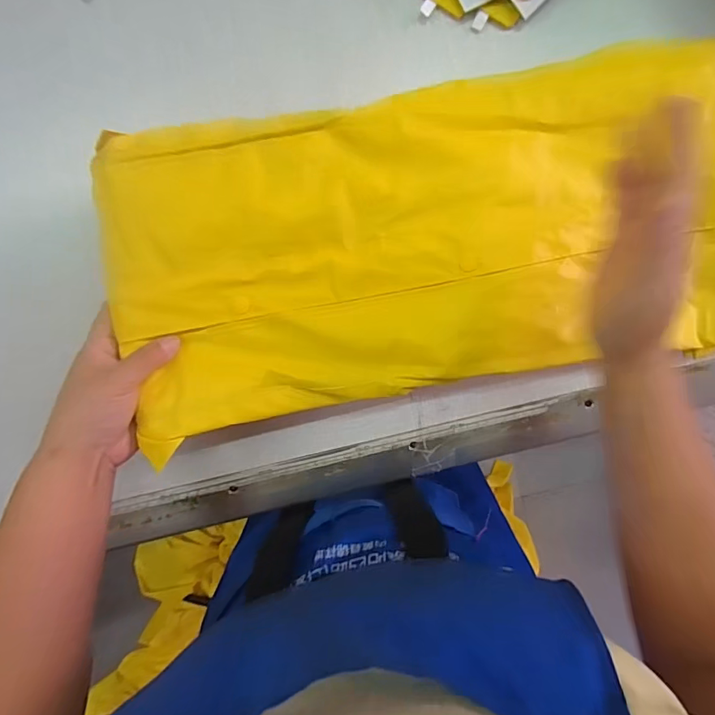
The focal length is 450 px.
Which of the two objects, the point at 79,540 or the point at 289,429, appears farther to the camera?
the point at 289,429

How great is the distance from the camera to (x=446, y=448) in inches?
18.33

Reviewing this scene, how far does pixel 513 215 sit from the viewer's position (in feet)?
1.075

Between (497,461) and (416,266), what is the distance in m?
1.133

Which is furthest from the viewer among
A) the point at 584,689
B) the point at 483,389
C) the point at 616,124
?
the point at 483,389

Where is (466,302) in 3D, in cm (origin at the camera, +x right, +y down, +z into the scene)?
(8.7, -4.5, 34.2)

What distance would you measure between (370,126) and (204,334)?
209 mm

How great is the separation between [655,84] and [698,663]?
0.414 m

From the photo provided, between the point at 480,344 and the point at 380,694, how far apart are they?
9.26 inches

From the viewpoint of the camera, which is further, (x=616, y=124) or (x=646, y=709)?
(x=616, y=124)

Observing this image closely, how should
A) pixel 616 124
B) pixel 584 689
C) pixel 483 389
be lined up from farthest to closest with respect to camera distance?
pixel 483 389 → pixel 616 124 → pixel 584 689

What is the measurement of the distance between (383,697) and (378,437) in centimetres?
29.3

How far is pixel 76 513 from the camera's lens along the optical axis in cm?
34.2

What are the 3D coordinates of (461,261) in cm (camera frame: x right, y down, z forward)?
(8.3, -7.6, 33.6)

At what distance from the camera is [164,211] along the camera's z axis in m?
0.348

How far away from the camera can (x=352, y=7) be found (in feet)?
1.282

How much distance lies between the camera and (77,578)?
33.2 centimetres

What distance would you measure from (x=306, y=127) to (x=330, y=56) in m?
0.129

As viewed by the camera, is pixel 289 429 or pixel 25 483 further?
pixel 289 429

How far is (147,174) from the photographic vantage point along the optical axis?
13.42 inches

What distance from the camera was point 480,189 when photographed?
1.059 feet

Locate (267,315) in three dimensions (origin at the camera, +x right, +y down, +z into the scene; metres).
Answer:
(-0.069, -0.036, 0.365)

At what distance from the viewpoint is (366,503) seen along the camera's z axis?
0.448m
